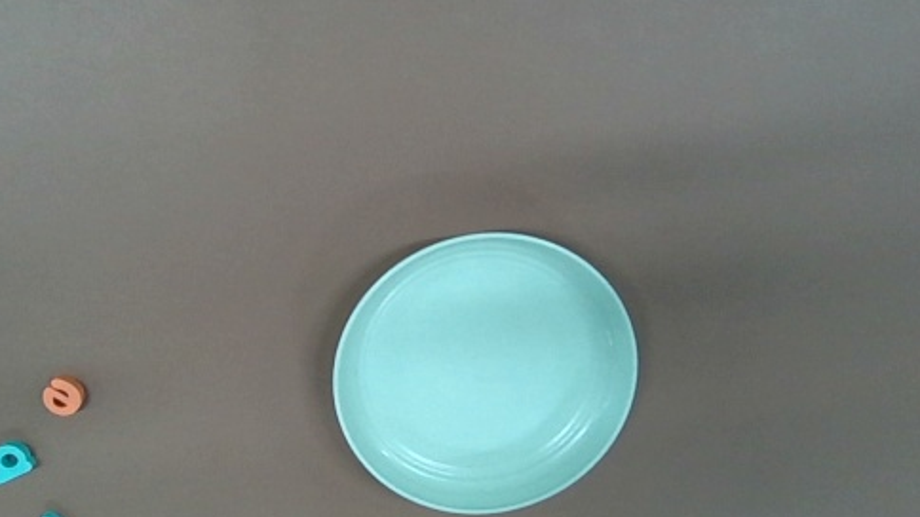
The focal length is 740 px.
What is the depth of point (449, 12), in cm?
43.2
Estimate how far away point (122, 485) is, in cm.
51.7
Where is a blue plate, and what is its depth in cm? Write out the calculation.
Position in the image: (485, 379)
Edge pixels: (348, 441), (622, 305)
Span in pixels = sqrt((622 - 348)**2 + (441 - 305)**2) = 306 px
Real span ~ 19.8 cm
Distance = focal length * real span / span in pixels = 740 * 19.8 / 306 = 47.9 cm
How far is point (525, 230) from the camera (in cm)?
47.4
